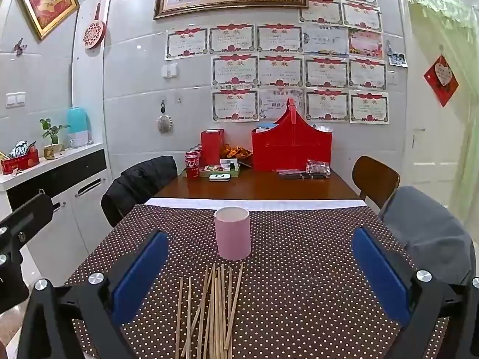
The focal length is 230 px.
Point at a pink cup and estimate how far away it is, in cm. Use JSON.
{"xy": [240, 248], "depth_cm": 49.5}
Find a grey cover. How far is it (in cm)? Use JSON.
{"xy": [432, 236], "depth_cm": 48.6}
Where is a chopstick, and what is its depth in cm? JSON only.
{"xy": [178, 324], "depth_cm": 30.4}
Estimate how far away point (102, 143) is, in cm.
133.1
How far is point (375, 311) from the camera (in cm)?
31.7
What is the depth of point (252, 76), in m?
1.25
